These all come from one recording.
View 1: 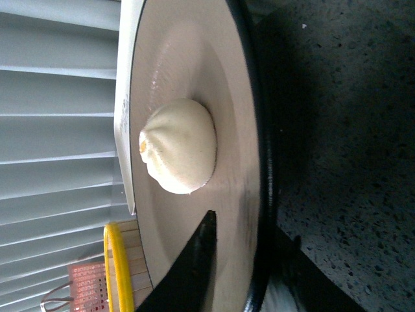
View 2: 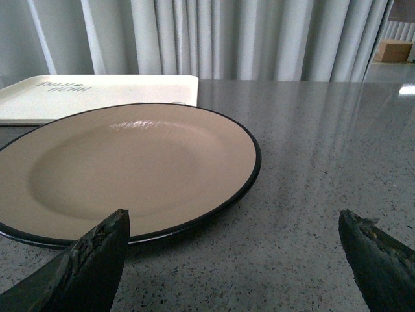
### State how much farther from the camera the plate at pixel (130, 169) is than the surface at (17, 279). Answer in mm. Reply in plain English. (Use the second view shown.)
The additional distance from the camera to the plate at pixel (130, 169), beyond the surface at (17, 279), is 85 mm.

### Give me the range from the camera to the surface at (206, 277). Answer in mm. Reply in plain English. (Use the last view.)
The distance between the lens and the surface at (206, 277) is 171 mm.

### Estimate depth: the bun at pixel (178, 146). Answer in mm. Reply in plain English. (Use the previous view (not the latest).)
The range from the camera to the bun at pixel (178, 146) is 137 mm.

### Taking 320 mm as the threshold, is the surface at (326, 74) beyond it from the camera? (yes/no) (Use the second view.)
Yes.

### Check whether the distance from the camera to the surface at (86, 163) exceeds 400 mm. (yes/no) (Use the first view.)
Yes.

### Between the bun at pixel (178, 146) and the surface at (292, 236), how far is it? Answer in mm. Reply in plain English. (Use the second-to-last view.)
The surface at (292, 236) and the bun at pixel (178, 146) sit about 76 mm from each other.

